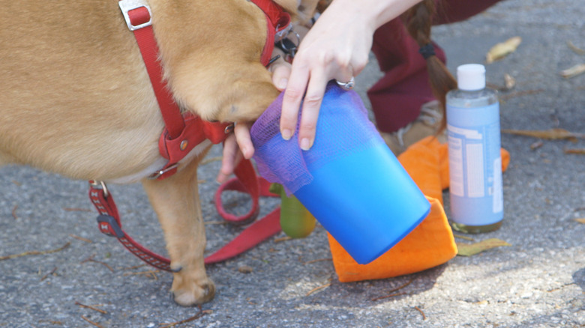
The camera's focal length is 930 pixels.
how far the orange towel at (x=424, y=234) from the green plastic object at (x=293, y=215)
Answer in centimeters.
Going straight from the orange towel at (x=424, y=234) to the green plastic object at (x=293, y=215) covers 14.4 cm.
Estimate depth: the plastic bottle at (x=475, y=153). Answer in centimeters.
Seen from the camera, the plastic bottle at (x=475, y=153) lies at a depth of 105.3 cm.
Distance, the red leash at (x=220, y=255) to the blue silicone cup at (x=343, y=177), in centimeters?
The direct distance between the red leash at (x=220, y=255) and the blue silicone cup at (x=343, y=177) works out to 28.6 cm.
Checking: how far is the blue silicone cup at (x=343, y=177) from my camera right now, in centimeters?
The camera is separated from the blue silicone cup at (x=343, y=177) by 83.8 cm.
